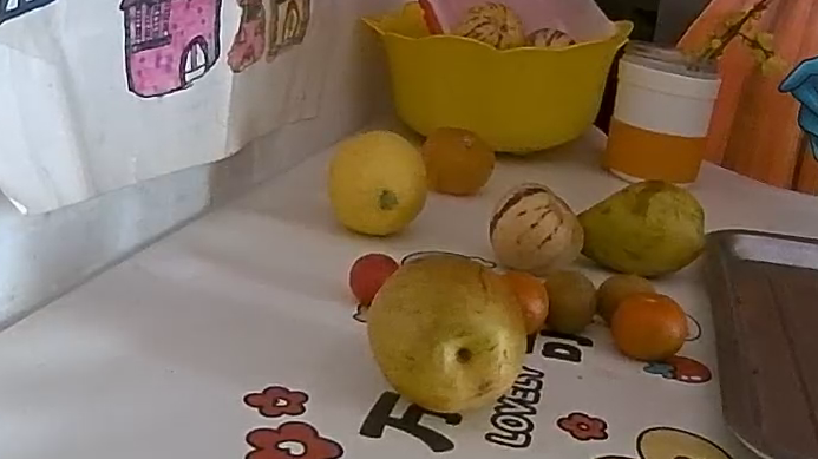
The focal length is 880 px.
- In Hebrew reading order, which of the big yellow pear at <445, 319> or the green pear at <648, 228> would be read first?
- The green pear
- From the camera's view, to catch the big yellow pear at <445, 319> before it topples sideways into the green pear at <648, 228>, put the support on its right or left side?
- Right
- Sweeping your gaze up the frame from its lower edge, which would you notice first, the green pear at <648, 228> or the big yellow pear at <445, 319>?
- The big yellow pear
